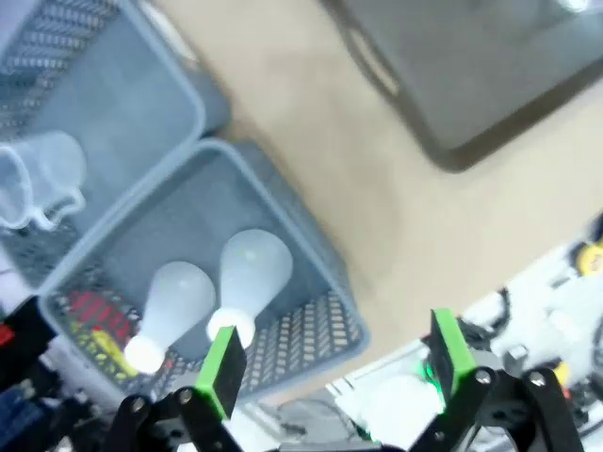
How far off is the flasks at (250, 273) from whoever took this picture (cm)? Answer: Roughly 33.2 cm.
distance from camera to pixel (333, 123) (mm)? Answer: Depth: 346 mm.
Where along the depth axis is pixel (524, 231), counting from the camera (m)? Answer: Its depth is about 0.375 m.
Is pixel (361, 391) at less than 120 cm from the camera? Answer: yes
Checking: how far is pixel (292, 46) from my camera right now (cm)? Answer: Roughly 31.8 cm from the viewpoint.
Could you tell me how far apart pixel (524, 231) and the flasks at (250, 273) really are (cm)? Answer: ~34.0 cm
